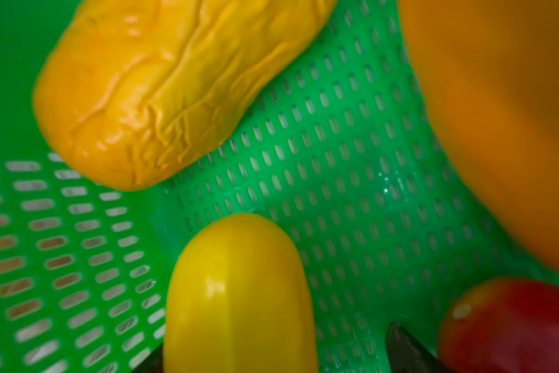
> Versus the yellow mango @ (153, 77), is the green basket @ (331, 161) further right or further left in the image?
right
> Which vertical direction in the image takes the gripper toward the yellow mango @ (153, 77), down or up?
up
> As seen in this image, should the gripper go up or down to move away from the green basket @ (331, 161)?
down
